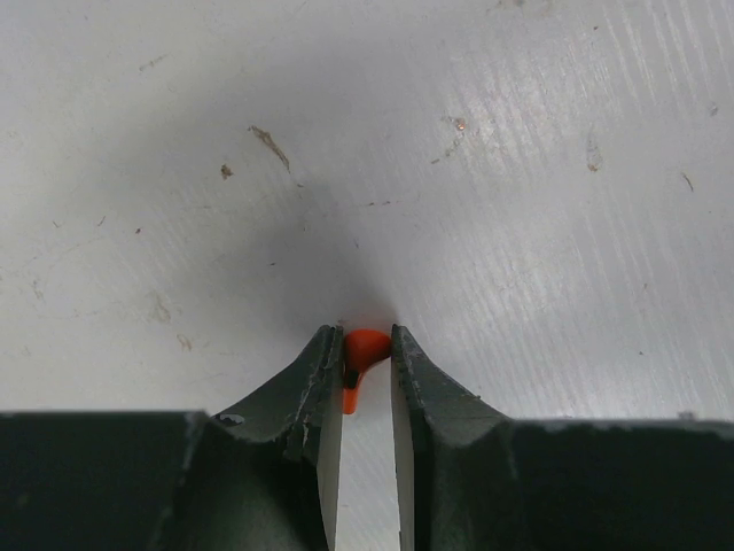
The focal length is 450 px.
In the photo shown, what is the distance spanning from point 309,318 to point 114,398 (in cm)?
7.9

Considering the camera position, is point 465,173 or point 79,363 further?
point 79,363

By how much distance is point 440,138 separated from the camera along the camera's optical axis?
0.440 ft

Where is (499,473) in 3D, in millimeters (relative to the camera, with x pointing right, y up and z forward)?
(10, -15, 35)

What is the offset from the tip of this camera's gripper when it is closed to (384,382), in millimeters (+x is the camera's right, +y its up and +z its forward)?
(6, -18, 8)

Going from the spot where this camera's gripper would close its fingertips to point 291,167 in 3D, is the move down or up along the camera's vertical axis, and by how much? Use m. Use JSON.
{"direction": "up", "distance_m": 0.053}

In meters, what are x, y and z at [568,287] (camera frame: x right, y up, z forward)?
(0.065, -0.002, 0.146)

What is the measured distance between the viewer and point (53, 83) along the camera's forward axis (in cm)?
13.2

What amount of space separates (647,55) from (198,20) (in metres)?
0.128

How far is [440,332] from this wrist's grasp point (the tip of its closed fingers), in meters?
0.025

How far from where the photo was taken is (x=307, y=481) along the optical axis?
0.075 m

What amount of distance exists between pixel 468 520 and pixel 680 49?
143mm

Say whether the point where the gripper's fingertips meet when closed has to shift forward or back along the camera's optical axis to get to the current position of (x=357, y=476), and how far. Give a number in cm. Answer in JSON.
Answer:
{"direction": "forward", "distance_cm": 2.0}

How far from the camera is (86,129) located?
5.35 inches

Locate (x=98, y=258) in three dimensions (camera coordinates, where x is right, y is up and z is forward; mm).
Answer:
(-89, 7, 147)

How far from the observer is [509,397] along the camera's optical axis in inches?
6.21

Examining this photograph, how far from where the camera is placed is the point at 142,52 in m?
0.129

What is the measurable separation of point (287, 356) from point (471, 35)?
4.53 inches

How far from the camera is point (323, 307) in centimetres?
15.0

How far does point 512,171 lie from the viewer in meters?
0.136

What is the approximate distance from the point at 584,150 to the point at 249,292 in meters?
0.114

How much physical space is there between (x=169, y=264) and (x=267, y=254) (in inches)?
1.31

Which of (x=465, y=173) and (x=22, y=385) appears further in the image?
(x=22, y=385)

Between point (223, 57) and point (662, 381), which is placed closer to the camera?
point (223, 57)

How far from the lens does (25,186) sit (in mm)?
141
